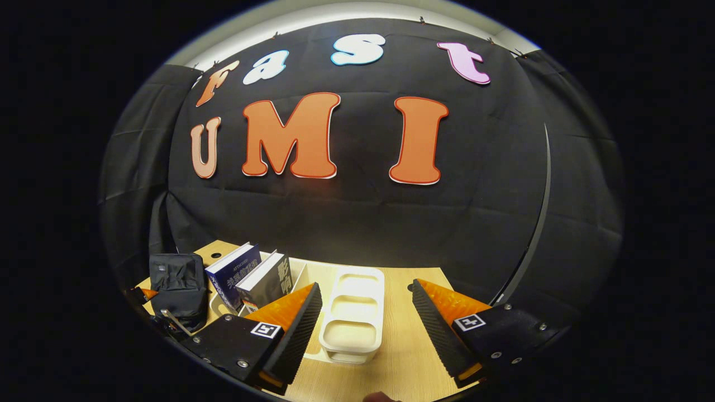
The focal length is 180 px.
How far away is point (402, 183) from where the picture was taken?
51.6cm

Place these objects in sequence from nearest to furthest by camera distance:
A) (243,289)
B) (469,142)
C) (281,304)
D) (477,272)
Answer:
(281,304) < (243,289) < (469,142) < (477,272)

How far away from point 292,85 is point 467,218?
78.1cm

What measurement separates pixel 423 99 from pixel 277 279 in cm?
63.1

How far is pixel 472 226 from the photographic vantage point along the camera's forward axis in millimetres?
553

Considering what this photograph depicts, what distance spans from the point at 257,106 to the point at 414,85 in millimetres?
508

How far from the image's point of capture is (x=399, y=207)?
54.8 centimetres

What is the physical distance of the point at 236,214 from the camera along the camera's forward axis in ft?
2.024

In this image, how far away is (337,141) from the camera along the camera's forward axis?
0.476m

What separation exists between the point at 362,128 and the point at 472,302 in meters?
0.496

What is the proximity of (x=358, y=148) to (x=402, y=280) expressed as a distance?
0.502 metres

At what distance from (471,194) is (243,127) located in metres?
0.817

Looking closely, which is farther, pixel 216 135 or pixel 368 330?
pixel 216 135

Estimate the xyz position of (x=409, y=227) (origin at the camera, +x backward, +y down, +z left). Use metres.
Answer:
(-0.575, 0.080, -0.168)

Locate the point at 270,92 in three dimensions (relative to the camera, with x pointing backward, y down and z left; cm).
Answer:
(-43.0, -43.5, 29.6)

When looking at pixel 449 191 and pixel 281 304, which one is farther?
pixel 449 191

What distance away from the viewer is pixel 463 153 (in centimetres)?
46.8

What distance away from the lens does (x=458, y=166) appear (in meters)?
0.484

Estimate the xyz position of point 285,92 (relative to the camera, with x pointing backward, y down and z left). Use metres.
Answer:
(-0.430, -0.413, 0.234)

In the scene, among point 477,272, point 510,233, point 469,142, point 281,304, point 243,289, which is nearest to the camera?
point 281,304

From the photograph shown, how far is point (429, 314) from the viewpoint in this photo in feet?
0.299

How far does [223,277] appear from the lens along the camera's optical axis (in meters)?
0.221
